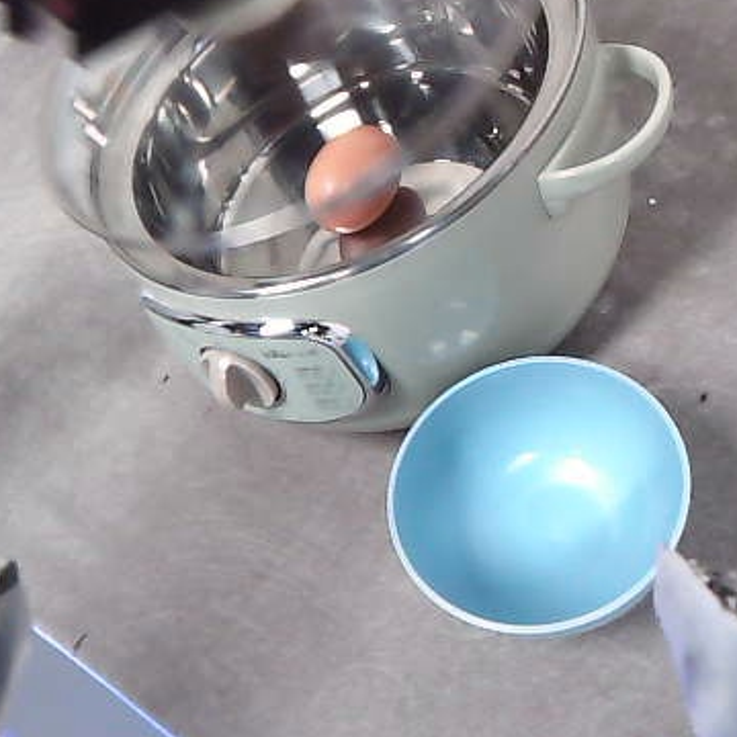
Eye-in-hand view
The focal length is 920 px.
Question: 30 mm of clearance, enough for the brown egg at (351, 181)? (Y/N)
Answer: N

